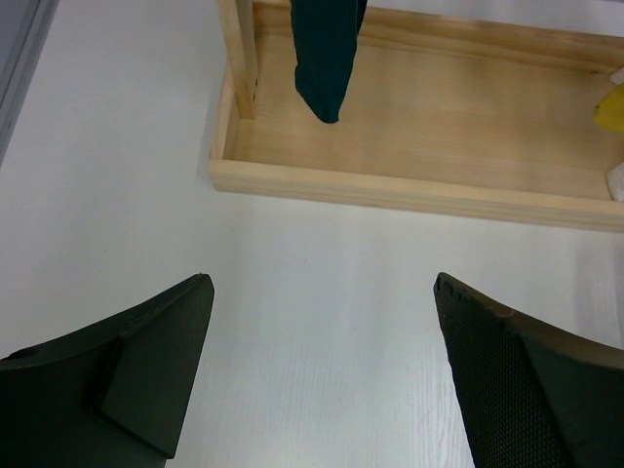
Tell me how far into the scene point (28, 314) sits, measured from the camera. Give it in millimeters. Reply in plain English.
Point (28, 314) is at a depth of 380 mm.
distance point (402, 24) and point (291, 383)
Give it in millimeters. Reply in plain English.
The Euclidean distance from point (402, 24) to point (291, 383) measures 430 mm.
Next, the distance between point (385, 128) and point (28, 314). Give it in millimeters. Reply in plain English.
The distance from point (385, 128) to point (28, 314) is 436 mm.
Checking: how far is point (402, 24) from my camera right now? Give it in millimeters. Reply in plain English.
Seen from the camera, point (402, 24) lies at a depth of 459 mm.
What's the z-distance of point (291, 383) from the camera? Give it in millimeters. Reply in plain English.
By my estimate, point (291, 383) is 377 mm from the camera.
